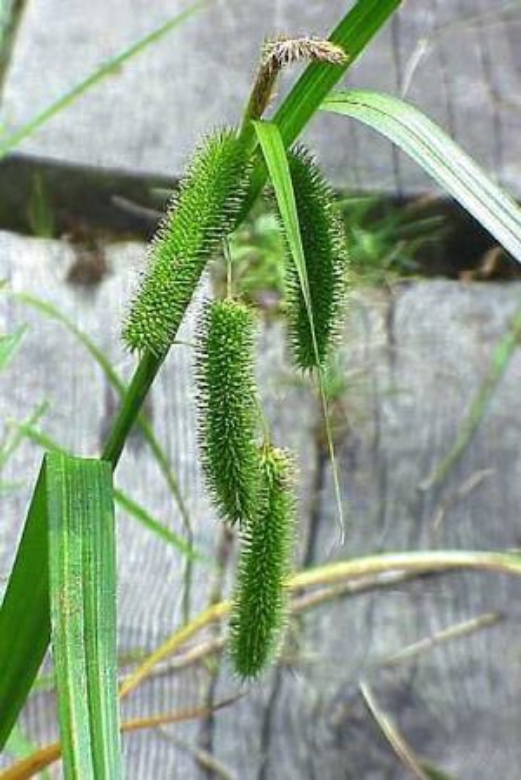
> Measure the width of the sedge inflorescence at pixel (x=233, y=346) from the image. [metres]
0.040m
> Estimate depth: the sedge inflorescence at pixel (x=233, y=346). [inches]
18.4in
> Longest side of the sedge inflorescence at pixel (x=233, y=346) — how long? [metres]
0.127m
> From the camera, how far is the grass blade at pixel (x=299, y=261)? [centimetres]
43.6cm
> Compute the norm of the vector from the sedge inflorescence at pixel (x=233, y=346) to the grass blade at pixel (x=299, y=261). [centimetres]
3.6cm
